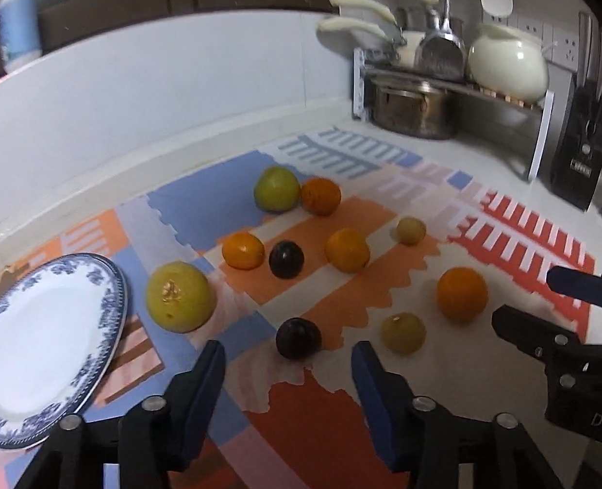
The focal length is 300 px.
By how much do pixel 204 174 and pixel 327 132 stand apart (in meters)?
0.243

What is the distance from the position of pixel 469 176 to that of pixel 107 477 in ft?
1.672

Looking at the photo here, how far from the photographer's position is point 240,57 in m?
0.406

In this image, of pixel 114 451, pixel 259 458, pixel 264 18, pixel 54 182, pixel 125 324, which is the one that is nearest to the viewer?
pixel 114 451

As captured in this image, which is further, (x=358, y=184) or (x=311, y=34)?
(x=311, y=34)

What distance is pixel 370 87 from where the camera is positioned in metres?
0.545

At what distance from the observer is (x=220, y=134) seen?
1.441ft

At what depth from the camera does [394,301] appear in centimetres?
21.2

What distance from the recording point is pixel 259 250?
0.239 metres

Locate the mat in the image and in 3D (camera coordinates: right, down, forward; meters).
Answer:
(330,432), at (0.017, 0.101, 0.138)

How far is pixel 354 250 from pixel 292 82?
41.1cm

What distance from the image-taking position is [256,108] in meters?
0.476

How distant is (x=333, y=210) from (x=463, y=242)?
0.138m

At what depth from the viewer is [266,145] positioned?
1.550 ft

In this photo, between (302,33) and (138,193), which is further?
(302,33)

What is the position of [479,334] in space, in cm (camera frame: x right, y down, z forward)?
(13.0, 6.2, 18.1)

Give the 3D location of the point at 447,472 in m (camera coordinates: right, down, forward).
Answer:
(0.033, 0.049, 0.045)

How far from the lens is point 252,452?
128mm
